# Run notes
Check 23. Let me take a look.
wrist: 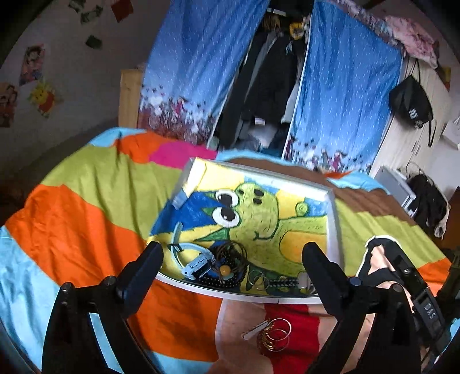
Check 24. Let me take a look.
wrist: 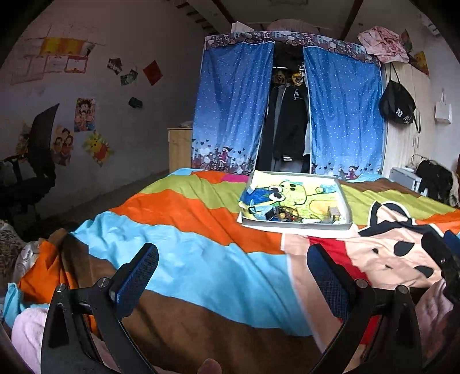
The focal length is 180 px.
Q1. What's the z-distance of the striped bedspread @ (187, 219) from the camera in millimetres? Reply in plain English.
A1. The scene depth at the striped bedspread @ (187, 219) is 487 mm.

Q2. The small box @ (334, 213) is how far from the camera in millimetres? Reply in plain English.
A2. The picture puts the small box @ (334, 213) at a depth of 441 mm.

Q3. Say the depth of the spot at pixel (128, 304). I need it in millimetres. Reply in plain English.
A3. The estimated depth of the spot at pixel (128, 304) from the camera is 61 mm.

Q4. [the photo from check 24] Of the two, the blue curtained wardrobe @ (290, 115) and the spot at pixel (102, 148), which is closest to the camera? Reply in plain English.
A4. From the camera's viewpoint, the closer of the blue curtained wardrobe @ (290, 115) and the spot at pixel (102, 148) is the blue curtained wardrobe @ (290, 115).

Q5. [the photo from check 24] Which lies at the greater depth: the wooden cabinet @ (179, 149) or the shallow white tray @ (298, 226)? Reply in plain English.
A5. Between the shallow white tray @ (298, 226) and the wooden cabinet @ (179, 149), the one that lies farther from the camera is the wooden cabinet.

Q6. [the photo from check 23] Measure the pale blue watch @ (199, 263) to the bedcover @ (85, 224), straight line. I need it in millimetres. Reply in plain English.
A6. Straight-line distance, the pale blue watch @ (199, 263) to the bedcover @ (85, 224): 244 mm.

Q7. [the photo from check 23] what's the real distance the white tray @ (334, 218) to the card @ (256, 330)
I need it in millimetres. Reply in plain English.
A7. A string stretched from the white tray @ (334, 218) to the card @ (256, 330) would measure 287 mm.

